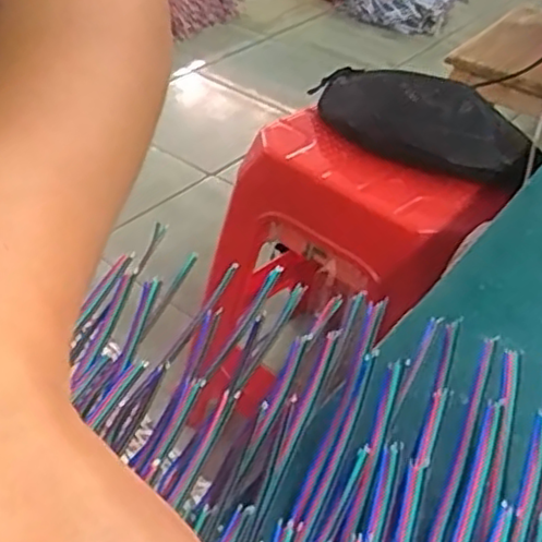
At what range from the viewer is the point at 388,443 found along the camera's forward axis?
0.713ft

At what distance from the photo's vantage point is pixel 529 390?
24.4 cm

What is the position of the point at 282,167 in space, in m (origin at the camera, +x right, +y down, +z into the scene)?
(0.013, -0.119, 0.834)

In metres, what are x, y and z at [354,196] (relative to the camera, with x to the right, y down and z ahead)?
(0.091, -0.083, 0.815)

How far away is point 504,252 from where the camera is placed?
34.4 cm

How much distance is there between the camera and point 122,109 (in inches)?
8.75

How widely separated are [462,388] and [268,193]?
0.646m

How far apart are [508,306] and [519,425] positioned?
9.2 centimetres

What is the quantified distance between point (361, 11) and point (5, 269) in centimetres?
260.6

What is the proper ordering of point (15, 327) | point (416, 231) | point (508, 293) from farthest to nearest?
1. point (416, 231)
2. point (508, 293)
3. point (15, 327)

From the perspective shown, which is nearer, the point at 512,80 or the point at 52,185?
the point at 52,185

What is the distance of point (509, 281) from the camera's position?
32.8 cm

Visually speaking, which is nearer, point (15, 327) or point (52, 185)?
point (15, 327)

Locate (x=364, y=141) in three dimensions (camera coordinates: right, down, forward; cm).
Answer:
(11.0, -15.4, 87.3)

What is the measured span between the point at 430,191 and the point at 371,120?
0.125 m

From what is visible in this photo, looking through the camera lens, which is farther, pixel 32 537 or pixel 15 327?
pixel 15 327

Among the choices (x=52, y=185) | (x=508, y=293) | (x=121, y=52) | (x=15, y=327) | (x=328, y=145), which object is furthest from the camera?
(x=328, y=145)

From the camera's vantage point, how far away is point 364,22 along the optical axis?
2.574 m

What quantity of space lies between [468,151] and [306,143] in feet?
0.595

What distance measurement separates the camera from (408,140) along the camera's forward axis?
2.798 ft

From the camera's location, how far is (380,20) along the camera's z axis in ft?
8.326

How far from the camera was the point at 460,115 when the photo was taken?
2.870 ft

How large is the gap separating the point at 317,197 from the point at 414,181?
10.7cm
